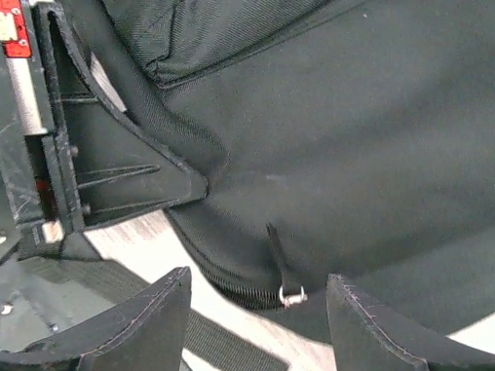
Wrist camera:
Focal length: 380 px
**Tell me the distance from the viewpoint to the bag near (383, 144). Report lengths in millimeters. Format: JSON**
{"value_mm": 216}

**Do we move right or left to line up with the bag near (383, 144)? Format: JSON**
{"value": "right"}

